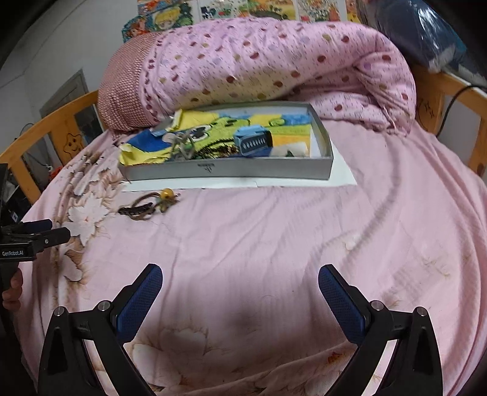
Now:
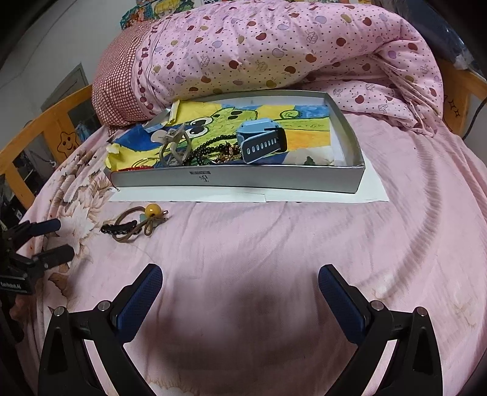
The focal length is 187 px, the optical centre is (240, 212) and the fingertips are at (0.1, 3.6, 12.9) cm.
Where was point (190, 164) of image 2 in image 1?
[197, 159]
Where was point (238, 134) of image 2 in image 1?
[234, 137]
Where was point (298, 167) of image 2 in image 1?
[281, 158]
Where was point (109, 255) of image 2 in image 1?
[126, 230]
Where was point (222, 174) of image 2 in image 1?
[224, 166]
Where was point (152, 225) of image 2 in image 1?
[166, 205]
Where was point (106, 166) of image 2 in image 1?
[119, 162]
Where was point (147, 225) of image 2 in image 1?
[162, 205]
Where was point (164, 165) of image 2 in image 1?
[173, 162]
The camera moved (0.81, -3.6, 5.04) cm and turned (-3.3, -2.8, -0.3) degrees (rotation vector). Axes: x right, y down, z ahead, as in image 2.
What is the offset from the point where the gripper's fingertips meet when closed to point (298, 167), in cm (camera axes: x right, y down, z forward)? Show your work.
Match in image 1: (281, 158)
Lens distortion: small
Without the rotation = (281, 158) rotated by (3.3, 2.8, 0.3) degrees = (292, 146)
Shift in y = 146 - 167 = -21 px
Pixels from centre = 146 - 212 = -66 px
Depth = (focal length × move down - pixels from centre × move ahead) / shift = (187 × (-3.6) - (-66) × 5.04) / (-21) = (-673.2 - (-332.64)) / (-21) = -340.56 / (-21) = 16.2 cm
Right of the camera ≈ 5.3 cm
Down from the camera ≈ -4.1 cm
Offset = (right, down, depth) - fingertips = (5.3, -4.1, 16.2) - (0.1, 3.6, 12.9) = (5.2, -7.7, 3.3) cm
If I closed now, would that point be between the fingertips? no
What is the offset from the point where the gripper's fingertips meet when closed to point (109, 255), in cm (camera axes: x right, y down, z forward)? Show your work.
Match in image 1: (126, 230)
Lens distortion: too large to triangulate
Depth by eye ≈ 16.3 cm
Right of the camera ≈ -14.2 cm
Down from the camera ≈ 4.7 cm
Offset = (right, down, depth) - fingertips = (-14.2, 4.7, 16.3) - (0.1, 3.6, 12.9) = (-14.3, 1.1, 3.4) cm
If I closed now, would that point be between the fingertips? no
